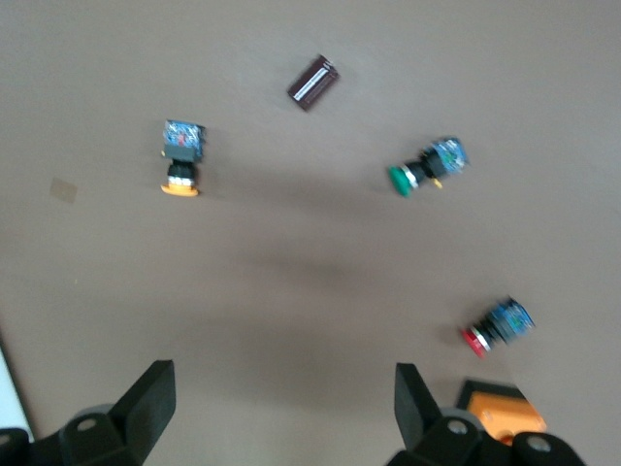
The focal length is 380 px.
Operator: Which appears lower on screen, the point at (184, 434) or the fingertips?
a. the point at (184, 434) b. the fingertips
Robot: a
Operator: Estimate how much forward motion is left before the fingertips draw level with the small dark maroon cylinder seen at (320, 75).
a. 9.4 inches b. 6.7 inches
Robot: a
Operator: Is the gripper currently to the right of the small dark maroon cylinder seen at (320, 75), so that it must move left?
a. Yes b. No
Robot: b
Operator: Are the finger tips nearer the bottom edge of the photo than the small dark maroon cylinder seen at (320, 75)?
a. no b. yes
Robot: b
